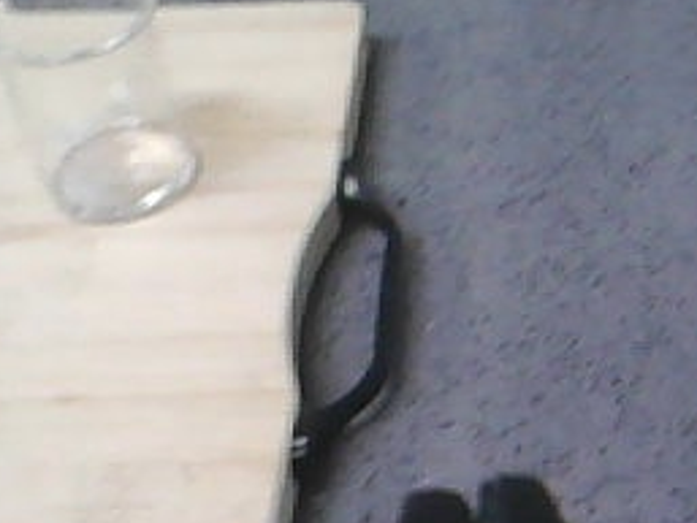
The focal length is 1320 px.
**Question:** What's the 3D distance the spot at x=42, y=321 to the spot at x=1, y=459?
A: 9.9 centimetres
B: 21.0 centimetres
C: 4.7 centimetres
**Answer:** C

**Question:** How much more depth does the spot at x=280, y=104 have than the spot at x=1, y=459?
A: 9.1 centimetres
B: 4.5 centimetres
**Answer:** A

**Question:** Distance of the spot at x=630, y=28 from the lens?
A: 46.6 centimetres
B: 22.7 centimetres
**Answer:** A

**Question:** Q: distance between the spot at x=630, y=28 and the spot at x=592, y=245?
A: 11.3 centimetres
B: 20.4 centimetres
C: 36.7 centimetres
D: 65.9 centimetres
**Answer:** A

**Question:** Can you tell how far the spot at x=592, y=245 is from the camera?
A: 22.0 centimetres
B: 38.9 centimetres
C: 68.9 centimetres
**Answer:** B

